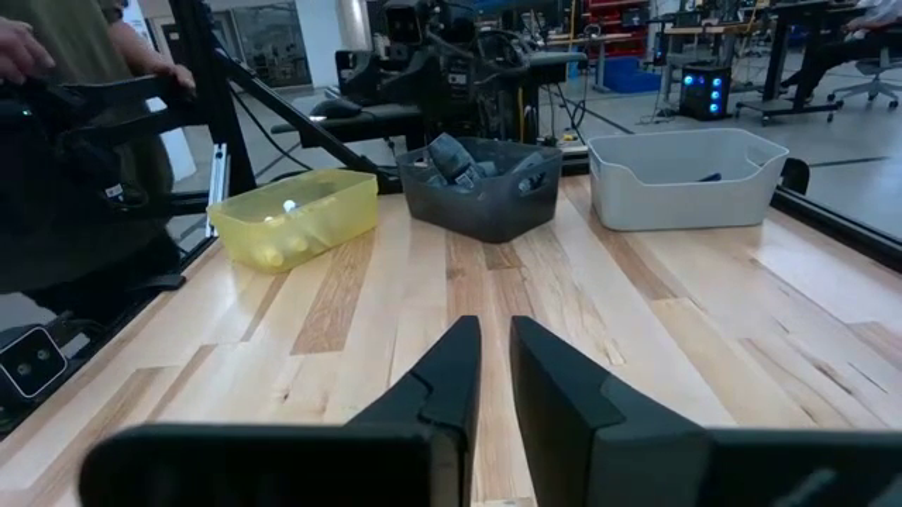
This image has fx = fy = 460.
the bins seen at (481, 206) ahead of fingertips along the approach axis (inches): 16
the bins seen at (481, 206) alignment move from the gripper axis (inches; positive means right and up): 1, -3
